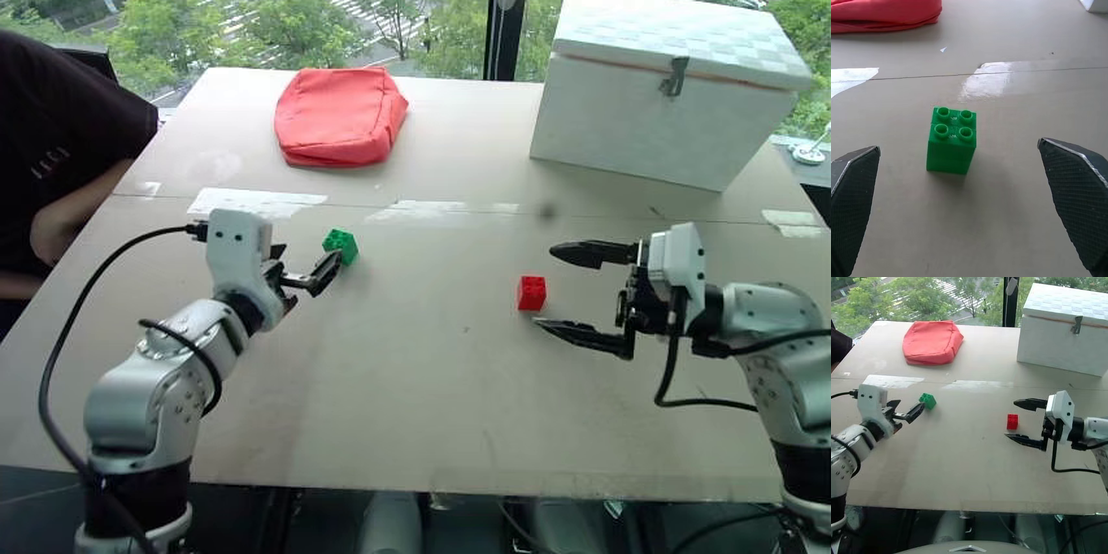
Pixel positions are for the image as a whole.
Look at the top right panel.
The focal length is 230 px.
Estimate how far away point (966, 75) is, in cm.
24.0
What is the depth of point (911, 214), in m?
0.144
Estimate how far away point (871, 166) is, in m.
0.090
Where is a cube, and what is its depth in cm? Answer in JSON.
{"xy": [951, 143], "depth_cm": 13.9}
